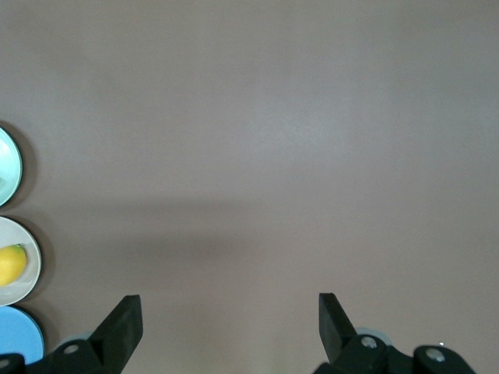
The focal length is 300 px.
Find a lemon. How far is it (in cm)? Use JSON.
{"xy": [9, 266], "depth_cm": 59.5}
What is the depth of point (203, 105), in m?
0.593
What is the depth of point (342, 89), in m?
0.586
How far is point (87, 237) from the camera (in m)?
0.627
